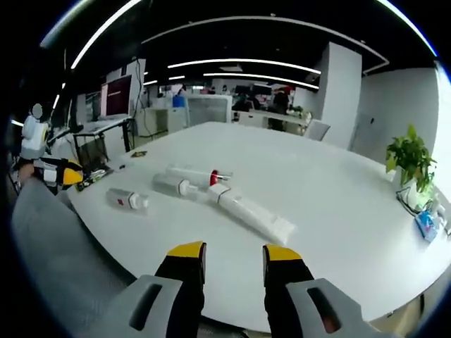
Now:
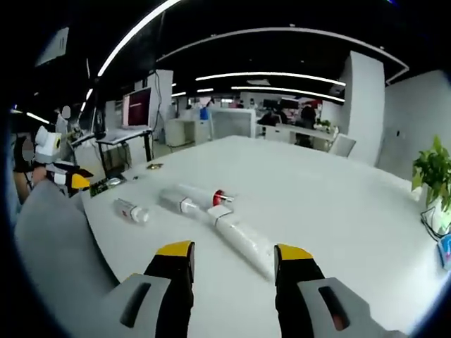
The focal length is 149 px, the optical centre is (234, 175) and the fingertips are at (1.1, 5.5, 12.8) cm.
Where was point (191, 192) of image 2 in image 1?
[187, 174]
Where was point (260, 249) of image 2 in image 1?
[265, 220]
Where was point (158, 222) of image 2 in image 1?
[159, 207]
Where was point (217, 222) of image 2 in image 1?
[219, 199]
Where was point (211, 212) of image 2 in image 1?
[213, 189]
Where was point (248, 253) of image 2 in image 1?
[254, 224]
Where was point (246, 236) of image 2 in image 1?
[250, 209]
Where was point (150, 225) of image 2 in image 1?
[151, 210]
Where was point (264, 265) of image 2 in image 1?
[272, 232]
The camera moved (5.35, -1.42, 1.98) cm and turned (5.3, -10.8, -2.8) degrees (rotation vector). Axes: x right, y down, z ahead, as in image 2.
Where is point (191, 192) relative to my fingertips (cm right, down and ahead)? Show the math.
Match in image 1: (187, 174)
Lens distortion: small
Without the rotation = (187, 174) rotated by (-5.3, 10.8, 2.8) degrees = (216, 186)
Shift in x = 216 - 191 = 25 px
Pixels from centre = 216 - 234 = -18 px
Depth = (focal length * move right - pixels from centre * move ahead) / shift = (149 * 5.35 - (-18) * 1.98) / 25 = (797.15 - (-35.64)) / 25 = 832.79 / 25 = 33.3 cm
Right of the camera: about -10.0 cm
Down from the camera: about 3.9 cm
Offset = (right, down, depth) - fingertips = (-10.0, 3.9, 33.3) - (1.1, 5.5, 12.8) = (-11.1, -1.6, 20.5) cm
Would closing now pinch that exact spot? no
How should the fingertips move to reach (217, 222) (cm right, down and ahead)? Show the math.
Match in image 1: (219, 199)
Lens distortion: small
Without the rotation = (219, 199) rotated by (-5.3, 10.8, 2.8) degrees = (246, 213)
Shift in x = 246 - 217 = 29 px
Pixels from centre = 246 - 234 = 12 px
Depth = (focal length * move right - pixels from centre * move ahead) / shift = (149 * 5.35 - 12 * 1.98) / 29 = (797.15 - 23.76) / 29 = 773.39 / 29 = 26.7 cm
Right of the camera: about -3.2 cm
Down from the camera: about 8.8 cm
Offset = (right, down, depth) - fingertips = (-3.2, 8.8, 26.7) - (1.1, 5.5, 12.8) = (-4.3, 3.3, 13.9) cm
Would closing now pinch that exact spot? no
